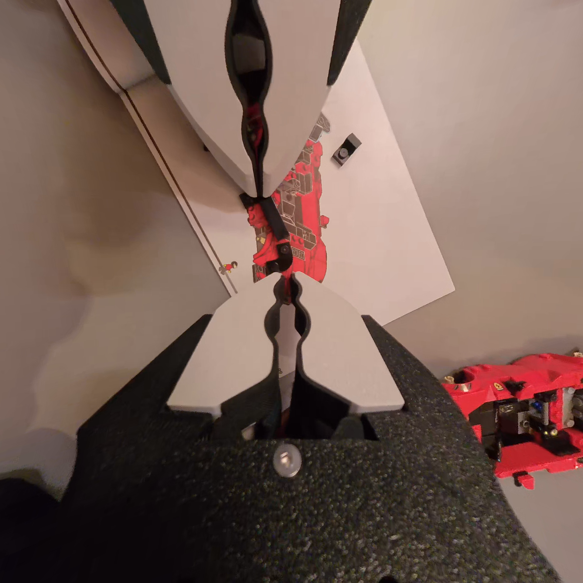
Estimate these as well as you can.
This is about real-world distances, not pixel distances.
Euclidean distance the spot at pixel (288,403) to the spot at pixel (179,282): 10 centimeters
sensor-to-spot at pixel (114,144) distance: 13 centimeters
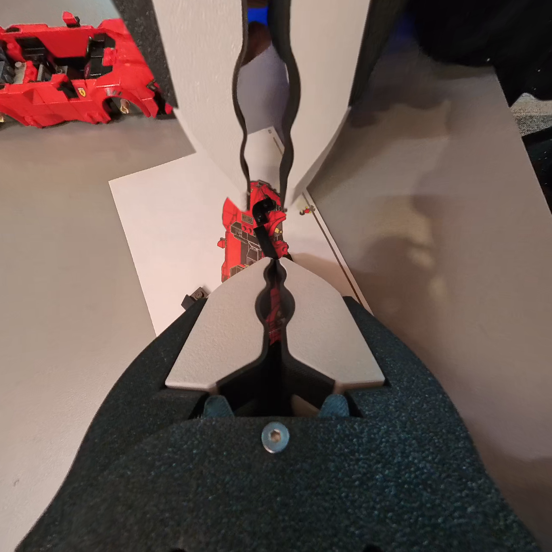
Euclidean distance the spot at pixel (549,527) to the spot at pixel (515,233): 16 centimeters
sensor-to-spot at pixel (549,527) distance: 12 centimeters
